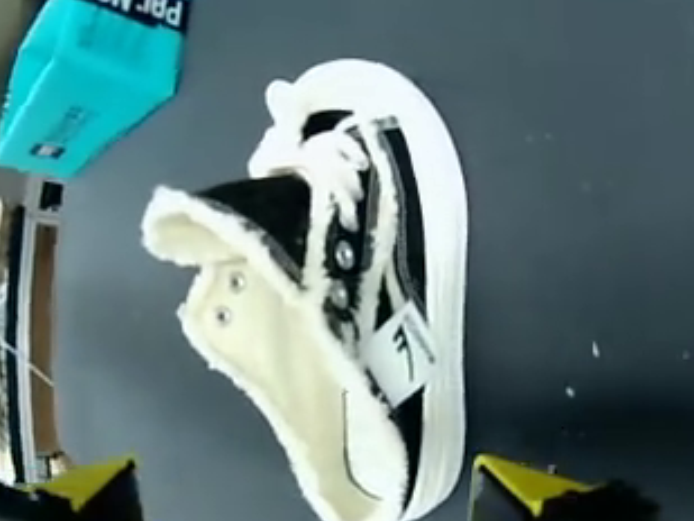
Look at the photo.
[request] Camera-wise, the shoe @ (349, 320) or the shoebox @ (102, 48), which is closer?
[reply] the shoe
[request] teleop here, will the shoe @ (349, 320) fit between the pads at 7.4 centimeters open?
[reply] nope
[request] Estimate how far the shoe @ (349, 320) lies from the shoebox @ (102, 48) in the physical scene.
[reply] 410 millimeters
